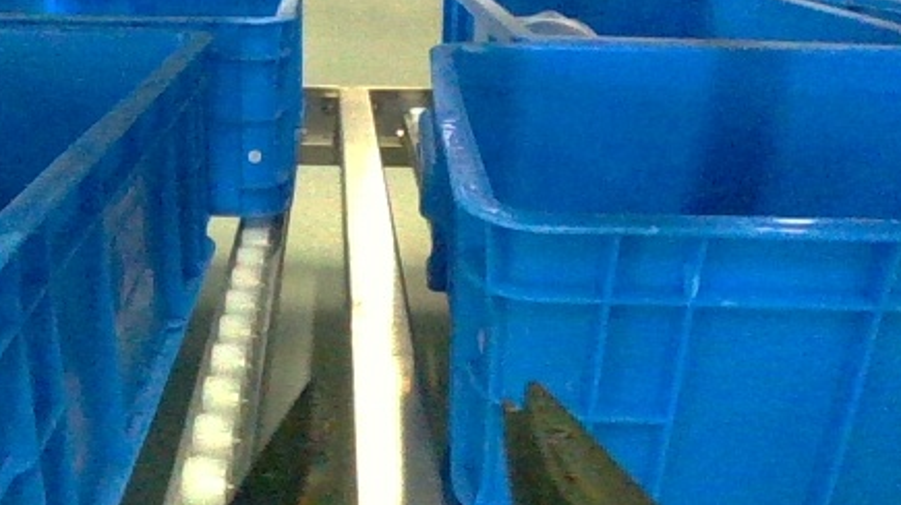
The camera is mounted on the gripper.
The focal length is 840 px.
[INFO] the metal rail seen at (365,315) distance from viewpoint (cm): 54.1
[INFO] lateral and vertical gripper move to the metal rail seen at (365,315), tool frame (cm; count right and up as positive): (0.2, -25.2)
